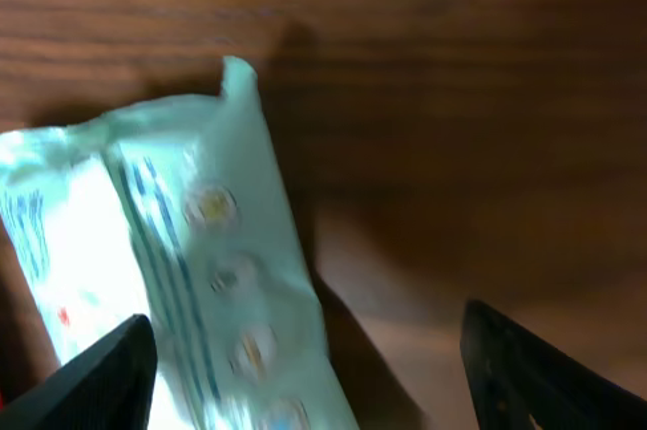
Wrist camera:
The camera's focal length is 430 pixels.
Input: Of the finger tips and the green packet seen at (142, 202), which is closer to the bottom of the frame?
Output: the finger tips
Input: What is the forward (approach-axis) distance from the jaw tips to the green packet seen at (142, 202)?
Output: 1.9 centimeters
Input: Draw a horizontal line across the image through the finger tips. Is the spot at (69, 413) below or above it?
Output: below
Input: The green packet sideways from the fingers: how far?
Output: left 3.6 centimeters
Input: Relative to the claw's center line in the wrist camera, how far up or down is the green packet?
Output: up 2.6 centimeters
